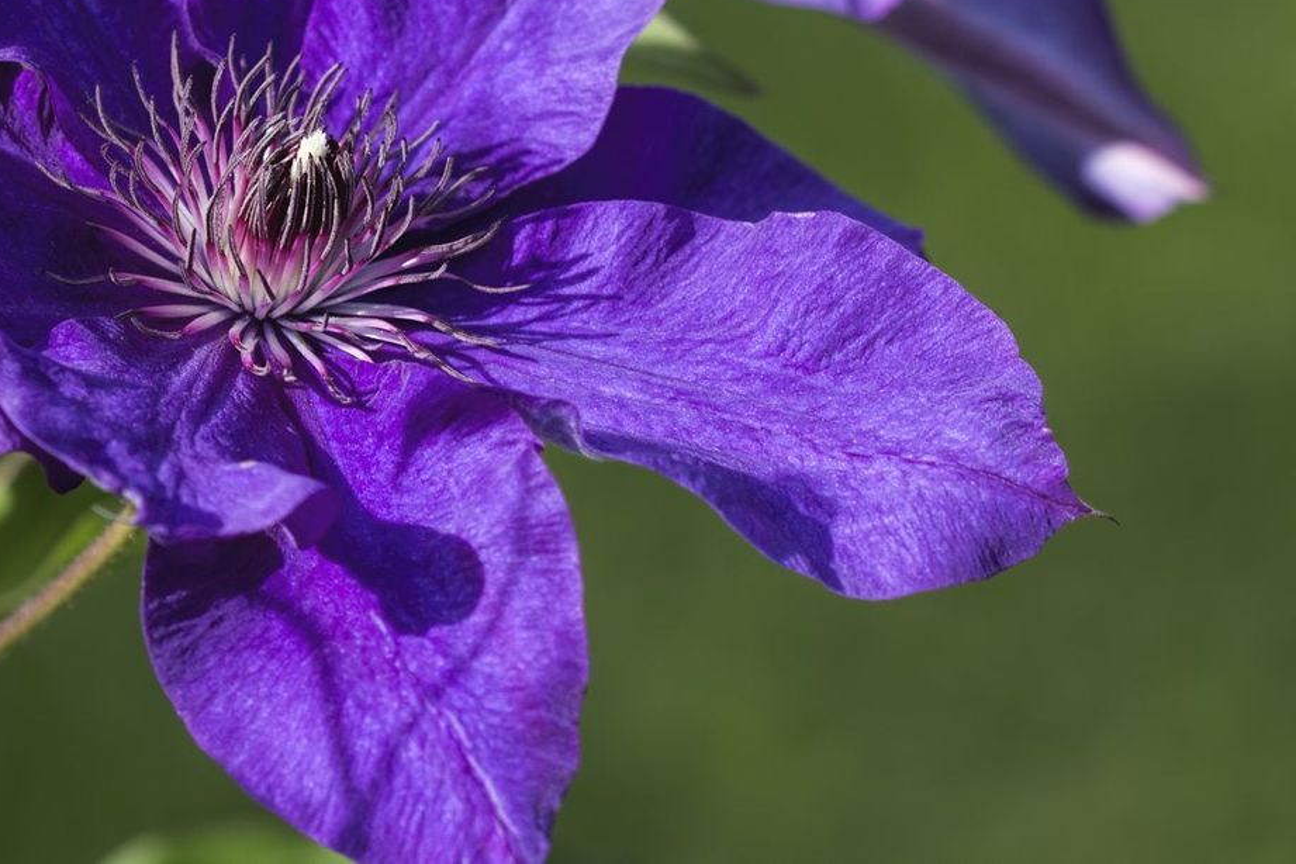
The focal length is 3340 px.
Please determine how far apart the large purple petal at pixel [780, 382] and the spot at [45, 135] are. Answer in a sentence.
It comes to 6.9 centimeters.
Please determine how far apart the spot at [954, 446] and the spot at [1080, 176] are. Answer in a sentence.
It comes to 10.9 centimeters.
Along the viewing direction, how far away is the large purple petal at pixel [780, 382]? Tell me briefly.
Roughly 28.7 centimeters from the viewpoint.
